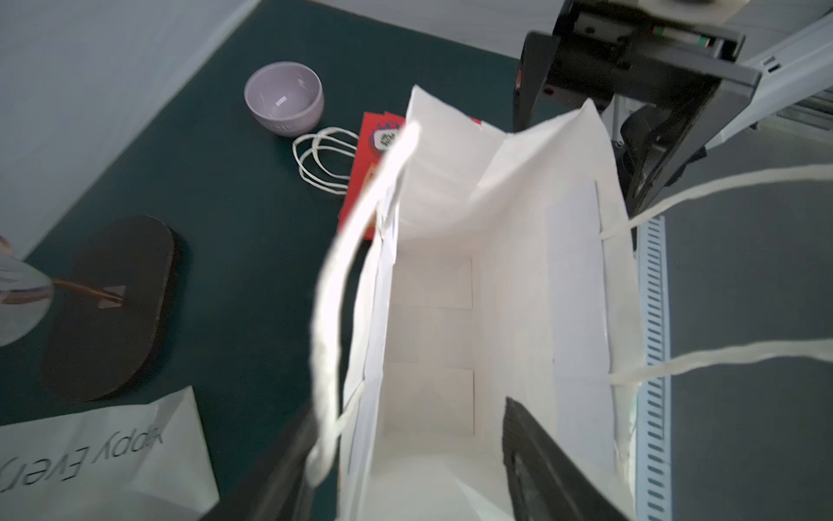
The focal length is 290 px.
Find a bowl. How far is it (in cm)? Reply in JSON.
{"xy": [282, 93], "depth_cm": 47.7}
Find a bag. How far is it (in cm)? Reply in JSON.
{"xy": [119, 462], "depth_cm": 24.4}
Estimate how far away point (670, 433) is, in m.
0.351
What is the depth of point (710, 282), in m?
0.428
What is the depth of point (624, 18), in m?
0.178
